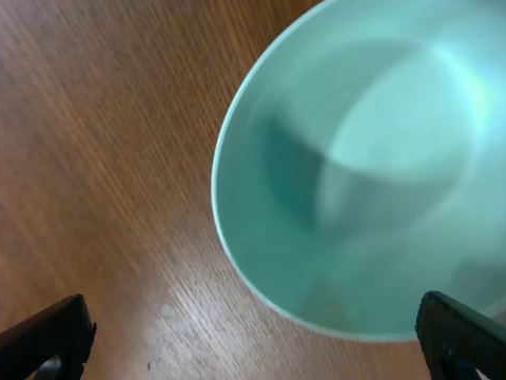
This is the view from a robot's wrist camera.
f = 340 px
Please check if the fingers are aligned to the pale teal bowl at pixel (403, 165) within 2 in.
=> No.
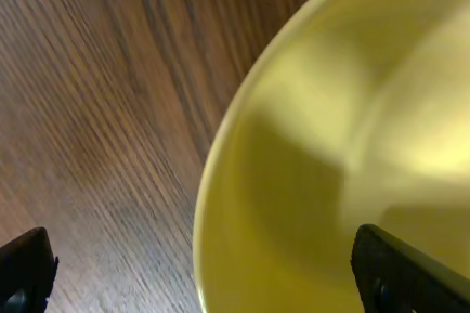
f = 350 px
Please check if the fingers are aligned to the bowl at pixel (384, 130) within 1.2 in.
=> No.
